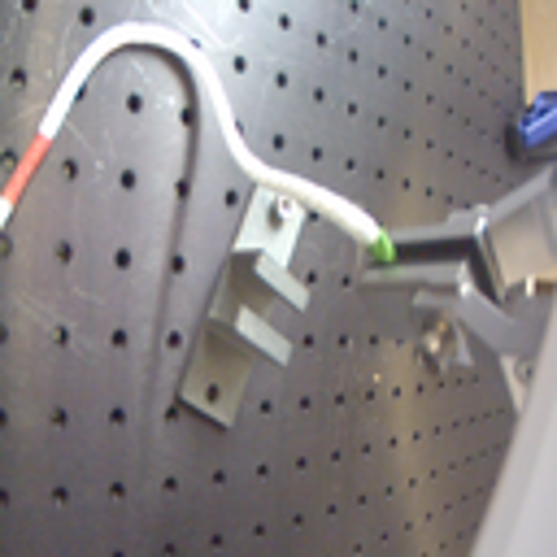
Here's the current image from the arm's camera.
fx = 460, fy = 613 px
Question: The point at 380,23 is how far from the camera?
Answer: About 275 mm

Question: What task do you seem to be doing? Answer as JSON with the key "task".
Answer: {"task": "Handling a flexible cable, possibly to route it into a metal clip bracket"}

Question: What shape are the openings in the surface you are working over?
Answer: Small and round

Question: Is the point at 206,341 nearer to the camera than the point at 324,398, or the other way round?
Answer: The point at 206,341

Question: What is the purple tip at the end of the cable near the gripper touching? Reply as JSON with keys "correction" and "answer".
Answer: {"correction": "The tip of the cable is green, not purple.", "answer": "It is at the grey gripper jaws."}

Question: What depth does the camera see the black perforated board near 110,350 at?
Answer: About 179 mm

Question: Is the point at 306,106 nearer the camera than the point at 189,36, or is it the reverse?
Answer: The point at 189,36

